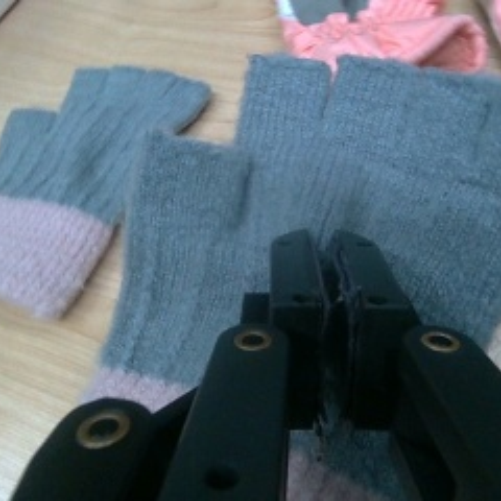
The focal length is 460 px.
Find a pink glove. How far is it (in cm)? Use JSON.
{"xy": [399, 30], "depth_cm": 21.1}
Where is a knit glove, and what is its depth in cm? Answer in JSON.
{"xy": [19, 249], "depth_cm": 21.1}
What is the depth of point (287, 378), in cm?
6.3
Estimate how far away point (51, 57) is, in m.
0.30
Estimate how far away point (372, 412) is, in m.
0.08
